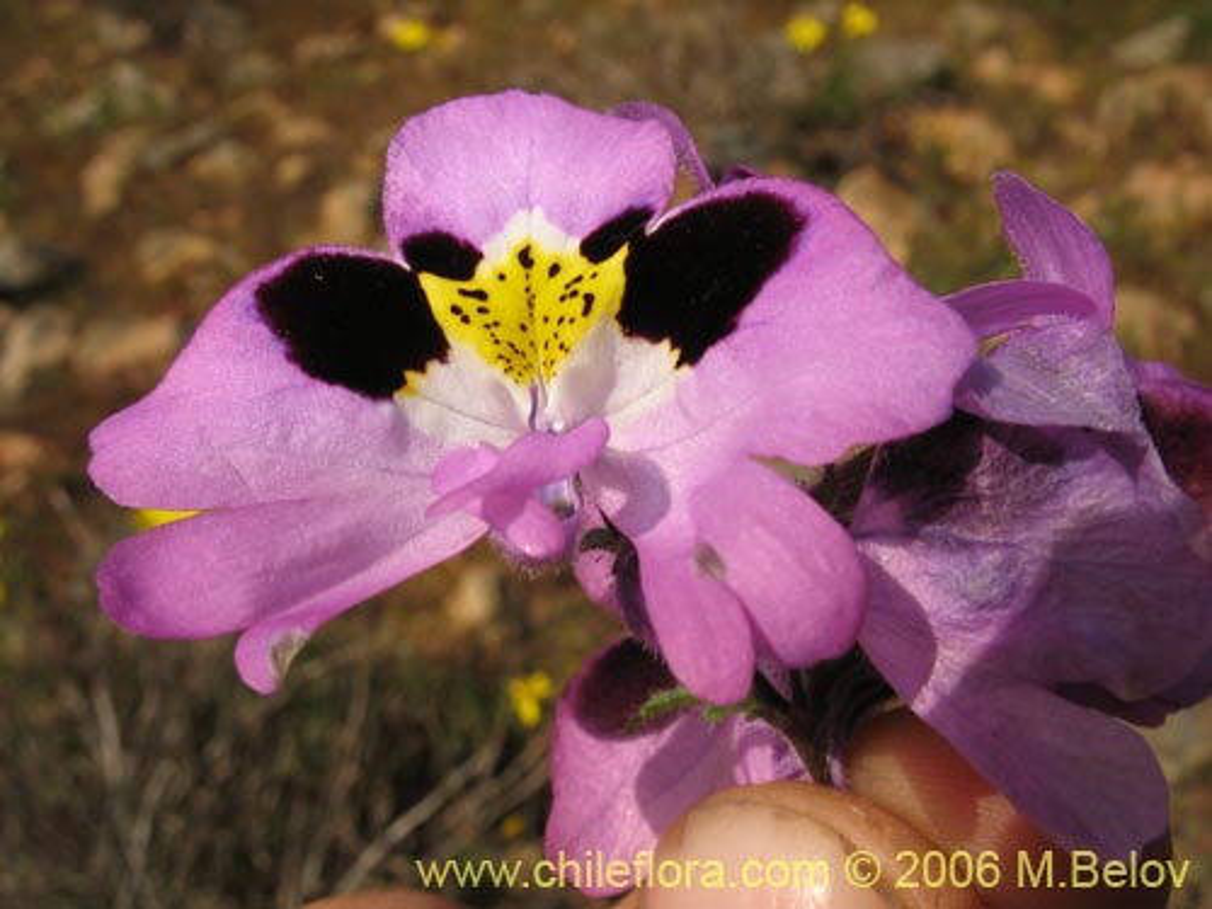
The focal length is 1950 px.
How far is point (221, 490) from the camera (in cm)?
9.1
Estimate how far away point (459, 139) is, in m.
0.098
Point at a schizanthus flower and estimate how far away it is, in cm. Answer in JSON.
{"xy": [534, 398], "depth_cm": 9.6}
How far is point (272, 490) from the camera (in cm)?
9.1
